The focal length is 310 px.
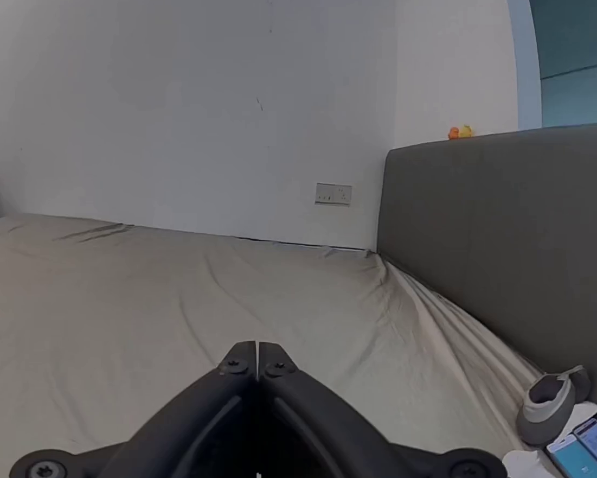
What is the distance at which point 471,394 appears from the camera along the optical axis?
1.480 ft

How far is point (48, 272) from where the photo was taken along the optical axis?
0.683 m

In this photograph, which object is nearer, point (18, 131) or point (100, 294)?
point (100, 294)

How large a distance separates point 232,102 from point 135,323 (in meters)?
1.121

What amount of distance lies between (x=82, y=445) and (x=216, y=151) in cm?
130.5

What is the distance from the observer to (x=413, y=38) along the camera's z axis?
117.7 cm

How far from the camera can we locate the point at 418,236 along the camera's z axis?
109.9cm

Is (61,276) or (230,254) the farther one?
(230,254)

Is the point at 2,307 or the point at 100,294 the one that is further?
the point at 100,294

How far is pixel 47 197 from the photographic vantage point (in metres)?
1.276

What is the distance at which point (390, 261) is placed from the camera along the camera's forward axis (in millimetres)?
1330

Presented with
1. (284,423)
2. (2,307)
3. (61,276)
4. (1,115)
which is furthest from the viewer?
(1,115)

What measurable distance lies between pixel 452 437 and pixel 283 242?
1.198 m

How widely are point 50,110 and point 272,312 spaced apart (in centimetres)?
157.3

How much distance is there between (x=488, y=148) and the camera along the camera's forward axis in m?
0.714

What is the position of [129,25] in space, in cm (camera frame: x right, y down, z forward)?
(-83.2, -108.7, 114.4)

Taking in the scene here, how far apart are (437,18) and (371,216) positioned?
0.975 m

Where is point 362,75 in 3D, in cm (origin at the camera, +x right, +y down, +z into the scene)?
(33.7, -79.7, 136.9)

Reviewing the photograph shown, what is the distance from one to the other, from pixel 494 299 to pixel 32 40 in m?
2.398

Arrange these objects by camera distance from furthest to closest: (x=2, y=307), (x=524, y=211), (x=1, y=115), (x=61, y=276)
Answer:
(x=1, y=115) → (x=61, y=276) → (x=524, y=211) → (x=2, y=307)

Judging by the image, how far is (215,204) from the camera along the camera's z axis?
4.644 ft

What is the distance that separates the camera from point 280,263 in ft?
3.712

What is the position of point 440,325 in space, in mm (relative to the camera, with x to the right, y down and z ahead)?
(366, 223, 728)
